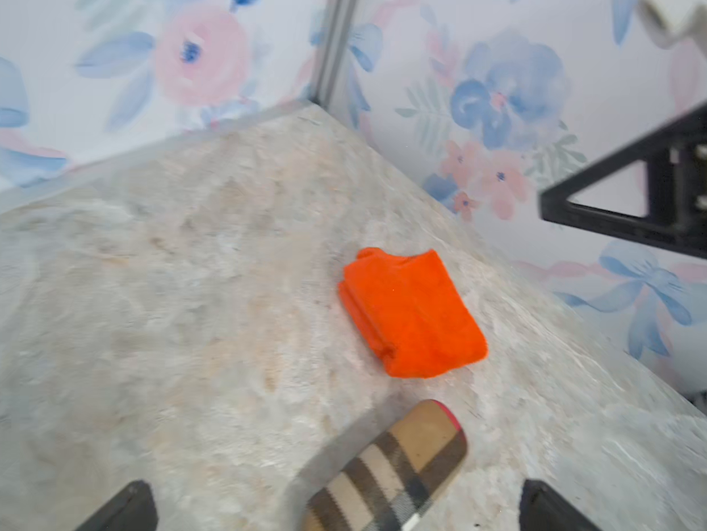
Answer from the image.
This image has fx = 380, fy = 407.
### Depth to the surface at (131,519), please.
The surface at (131,519) sits about 0.078 m away.

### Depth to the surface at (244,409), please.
The surface at (244,409) sits about 0.316 m away.

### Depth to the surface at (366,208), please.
The surface at (366,208) sits about 0.531 m away.

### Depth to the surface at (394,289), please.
The surface at (394,289) sits about 0.391 m away.

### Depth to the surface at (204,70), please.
The surface at (204,70) sits about 0.502 m away.

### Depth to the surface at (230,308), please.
The surface at (230,308) sits about 0.371 m away.

